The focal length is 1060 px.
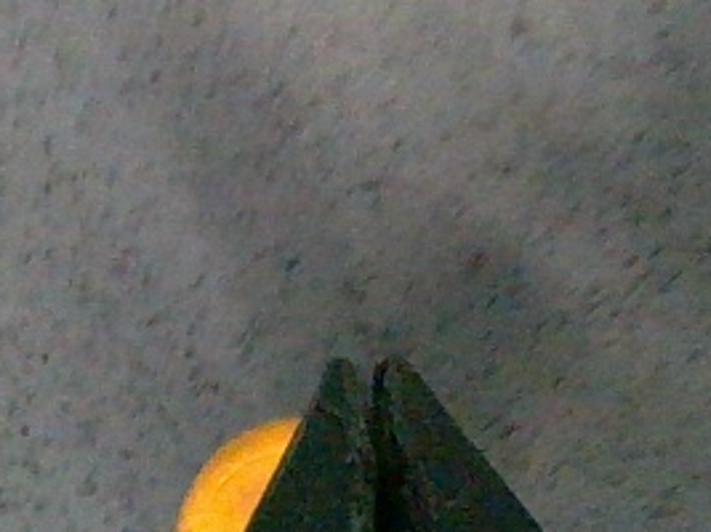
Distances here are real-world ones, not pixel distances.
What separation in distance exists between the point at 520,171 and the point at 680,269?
3.7 cm

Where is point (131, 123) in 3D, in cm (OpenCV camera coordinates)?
(-5.7, -3.6, 26.6)

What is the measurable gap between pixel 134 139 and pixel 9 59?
0.048 meters

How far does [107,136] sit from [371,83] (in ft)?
0.245

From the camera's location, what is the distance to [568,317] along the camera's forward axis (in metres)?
0.217

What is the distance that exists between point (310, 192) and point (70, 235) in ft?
0.207

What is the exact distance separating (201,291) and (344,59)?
0.065 m

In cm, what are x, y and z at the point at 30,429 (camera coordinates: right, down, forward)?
(-7.9, 4.0, 25.8)

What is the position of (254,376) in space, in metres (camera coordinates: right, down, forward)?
(-0.024, 0.025, 0.246)

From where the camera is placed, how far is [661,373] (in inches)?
8.29

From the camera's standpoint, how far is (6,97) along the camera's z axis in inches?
10.92

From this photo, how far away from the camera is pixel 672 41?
22.2cm

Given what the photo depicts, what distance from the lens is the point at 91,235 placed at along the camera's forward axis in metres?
0.263

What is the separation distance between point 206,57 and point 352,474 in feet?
0.643

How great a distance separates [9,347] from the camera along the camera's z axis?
0.864 feet

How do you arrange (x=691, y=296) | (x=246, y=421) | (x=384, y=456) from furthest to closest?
(x=246, y=421), (x=691, y=296), (x=384, y=456)

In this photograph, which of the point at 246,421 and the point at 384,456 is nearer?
the point at 384,456

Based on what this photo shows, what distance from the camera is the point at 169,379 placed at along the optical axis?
0.825 feet

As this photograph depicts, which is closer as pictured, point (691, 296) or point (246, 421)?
point (691, 296)

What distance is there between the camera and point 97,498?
25.1 cm

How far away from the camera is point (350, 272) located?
0.811ft

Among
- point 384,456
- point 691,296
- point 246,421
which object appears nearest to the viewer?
point 384,456
